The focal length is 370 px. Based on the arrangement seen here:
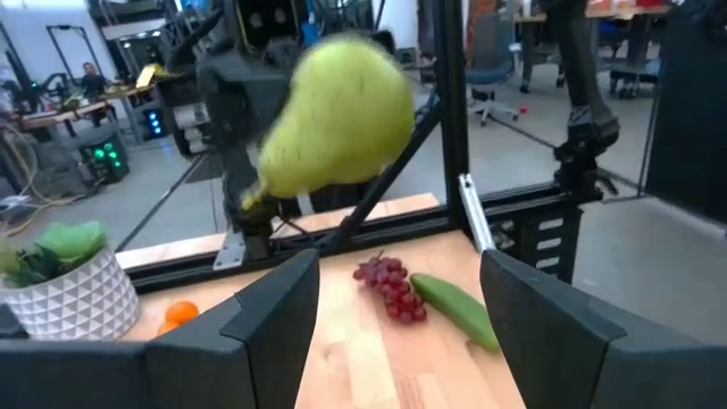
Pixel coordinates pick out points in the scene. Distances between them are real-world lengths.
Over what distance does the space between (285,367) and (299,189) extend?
123mm

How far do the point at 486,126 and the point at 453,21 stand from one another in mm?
4132

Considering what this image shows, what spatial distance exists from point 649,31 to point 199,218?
185.47 inches

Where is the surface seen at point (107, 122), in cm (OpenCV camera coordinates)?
(-336.2, -111.6, 472.5)

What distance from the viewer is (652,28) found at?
3687mm

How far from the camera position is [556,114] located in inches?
175.20

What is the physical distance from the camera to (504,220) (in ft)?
2.272

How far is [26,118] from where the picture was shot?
372.3 cm

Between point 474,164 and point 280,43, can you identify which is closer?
point 280,43

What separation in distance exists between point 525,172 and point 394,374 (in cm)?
301.7

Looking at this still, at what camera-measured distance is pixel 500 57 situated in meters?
4.048

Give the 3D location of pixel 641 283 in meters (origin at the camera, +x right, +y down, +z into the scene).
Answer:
(1.230, 0.337, 1.626)

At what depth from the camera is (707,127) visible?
1.904 m

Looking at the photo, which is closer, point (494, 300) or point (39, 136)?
point (494, 300)

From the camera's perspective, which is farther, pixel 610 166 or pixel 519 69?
pixel 519 69

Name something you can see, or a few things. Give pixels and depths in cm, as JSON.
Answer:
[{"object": "cucumber", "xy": [456, 309], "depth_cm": 45.7}, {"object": "pear", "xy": [340, 119], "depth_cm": 18.2}]

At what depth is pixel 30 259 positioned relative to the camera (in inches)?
18.57

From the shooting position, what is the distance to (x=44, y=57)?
168.72 inches
